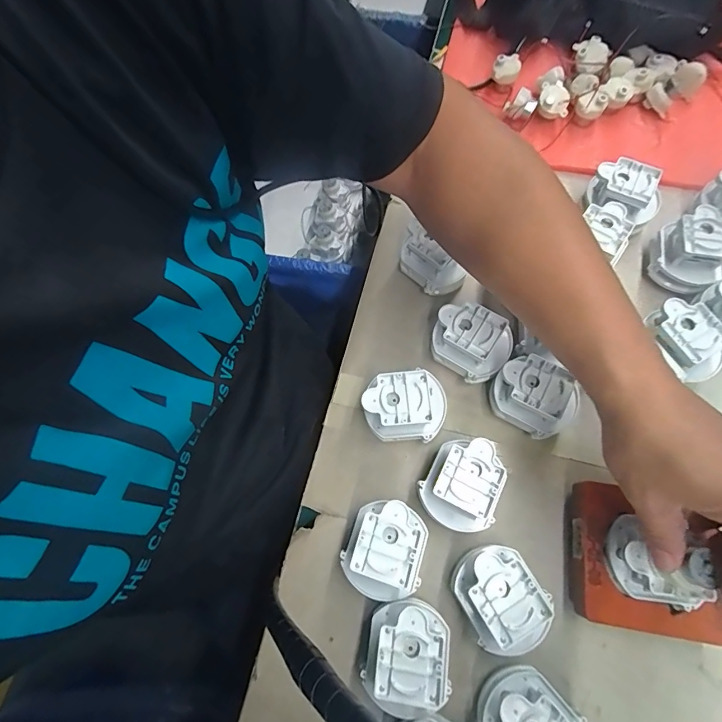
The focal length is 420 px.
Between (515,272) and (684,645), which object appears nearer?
(515,272)

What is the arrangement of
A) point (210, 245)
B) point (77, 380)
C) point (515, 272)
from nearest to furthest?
point (77, 380) → point (210, 245) → point (515, 272)

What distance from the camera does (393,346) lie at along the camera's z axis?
0.417 metres

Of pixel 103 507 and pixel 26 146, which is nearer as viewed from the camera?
pixel 26 146

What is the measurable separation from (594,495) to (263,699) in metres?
0.302

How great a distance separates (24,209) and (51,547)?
0.463ft

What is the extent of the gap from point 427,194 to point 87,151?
0.703ft

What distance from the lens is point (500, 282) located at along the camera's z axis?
0.970 feet

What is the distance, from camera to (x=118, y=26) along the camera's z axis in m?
0.171

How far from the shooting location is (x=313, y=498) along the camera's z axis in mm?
366

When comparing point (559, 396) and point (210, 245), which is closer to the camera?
point (210, 245)

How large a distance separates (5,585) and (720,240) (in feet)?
1.828

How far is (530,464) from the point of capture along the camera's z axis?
375mm

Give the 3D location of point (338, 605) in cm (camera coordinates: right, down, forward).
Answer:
(-1.8, 19.4, 33.1)

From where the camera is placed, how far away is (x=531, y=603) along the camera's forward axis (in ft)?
0.953

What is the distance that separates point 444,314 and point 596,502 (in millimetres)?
195

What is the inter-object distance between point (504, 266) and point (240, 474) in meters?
0.238

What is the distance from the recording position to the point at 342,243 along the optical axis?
0.775 m

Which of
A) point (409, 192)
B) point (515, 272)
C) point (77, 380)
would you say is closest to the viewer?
point (77, 380)

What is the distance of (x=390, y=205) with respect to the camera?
46.9 cm

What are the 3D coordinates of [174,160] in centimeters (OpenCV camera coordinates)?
(-9.2, -9.9, 20.6)

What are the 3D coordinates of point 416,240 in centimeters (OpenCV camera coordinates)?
(5.3, -11.5, 39.8)

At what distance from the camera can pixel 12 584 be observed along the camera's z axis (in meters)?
0.173
